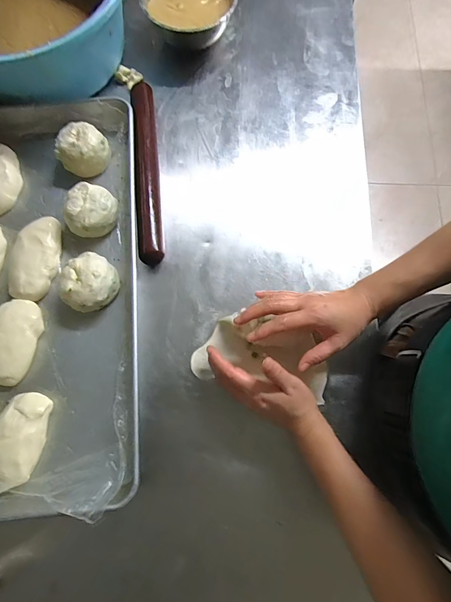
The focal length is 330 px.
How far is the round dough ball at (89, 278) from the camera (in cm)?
47.8
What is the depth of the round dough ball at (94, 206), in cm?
50.8
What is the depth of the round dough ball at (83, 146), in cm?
53.8
